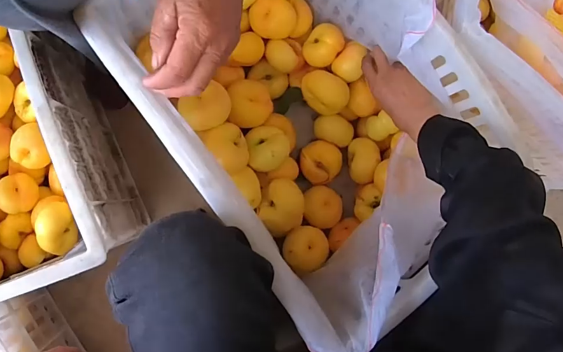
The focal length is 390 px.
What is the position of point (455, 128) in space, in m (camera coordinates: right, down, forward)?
(0.199, -0.051, 0.408)

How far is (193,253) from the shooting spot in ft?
0.92

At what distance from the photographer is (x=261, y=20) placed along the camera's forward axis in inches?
22.50

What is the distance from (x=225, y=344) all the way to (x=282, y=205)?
302mm

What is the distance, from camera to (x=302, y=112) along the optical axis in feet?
2.23

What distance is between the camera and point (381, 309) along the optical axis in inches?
14.55

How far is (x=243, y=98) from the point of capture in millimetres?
594

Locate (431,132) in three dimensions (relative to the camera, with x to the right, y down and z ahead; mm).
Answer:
(182, -49, 440)

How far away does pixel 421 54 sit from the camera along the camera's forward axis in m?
0.48

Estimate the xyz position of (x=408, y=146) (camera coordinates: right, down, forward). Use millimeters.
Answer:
(187, -41, 547)

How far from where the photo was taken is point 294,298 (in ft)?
1.25

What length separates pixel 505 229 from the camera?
0.948 ft

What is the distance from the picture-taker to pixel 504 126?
42.0 centimetres
